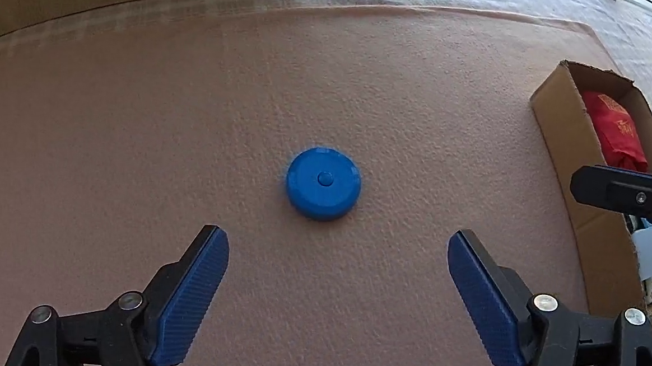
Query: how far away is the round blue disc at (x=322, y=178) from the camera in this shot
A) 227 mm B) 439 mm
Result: A) 227 mm
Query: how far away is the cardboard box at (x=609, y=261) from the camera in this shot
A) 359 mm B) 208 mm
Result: B) 208 mm
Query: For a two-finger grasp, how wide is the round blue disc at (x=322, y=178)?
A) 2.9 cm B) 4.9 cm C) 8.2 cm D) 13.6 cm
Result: B) 4.9 cm
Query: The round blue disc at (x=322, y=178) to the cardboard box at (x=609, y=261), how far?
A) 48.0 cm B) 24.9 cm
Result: B) 24.9 cm
